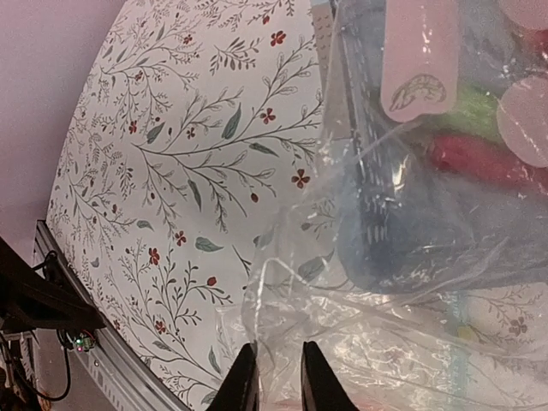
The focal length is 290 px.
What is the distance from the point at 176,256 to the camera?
0.27 metres

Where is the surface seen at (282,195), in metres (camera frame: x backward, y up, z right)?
(-0.224, 0.006, 0.005)

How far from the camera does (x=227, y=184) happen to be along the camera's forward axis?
0.25 metres

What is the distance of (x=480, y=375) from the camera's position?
14.2cm

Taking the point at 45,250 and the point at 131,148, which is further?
the point at 45,250

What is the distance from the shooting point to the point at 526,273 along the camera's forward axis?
13.4 centimetres

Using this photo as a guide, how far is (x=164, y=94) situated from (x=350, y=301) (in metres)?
0.29

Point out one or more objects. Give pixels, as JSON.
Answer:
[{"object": "zip-top bag", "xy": [402, 283]}]

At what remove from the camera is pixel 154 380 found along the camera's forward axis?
0.28 m

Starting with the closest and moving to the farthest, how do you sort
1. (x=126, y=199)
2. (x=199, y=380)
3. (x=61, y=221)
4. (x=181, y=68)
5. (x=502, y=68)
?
(x=502, y=68) < (x=199, y=380) < (x=181, y=68) < (x=126, y=199) < (x=61, y=221)

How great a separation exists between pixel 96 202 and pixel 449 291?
1.360ft

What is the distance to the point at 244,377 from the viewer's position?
7.0 cm

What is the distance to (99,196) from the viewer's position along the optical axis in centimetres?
35.0

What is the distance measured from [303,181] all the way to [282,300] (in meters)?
0.09

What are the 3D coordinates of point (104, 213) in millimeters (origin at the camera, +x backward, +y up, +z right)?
(-341, -13, -226)

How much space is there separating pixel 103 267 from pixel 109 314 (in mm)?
64

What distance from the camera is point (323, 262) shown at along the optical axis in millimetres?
204

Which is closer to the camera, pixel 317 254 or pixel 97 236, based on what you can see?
pixel 317 254
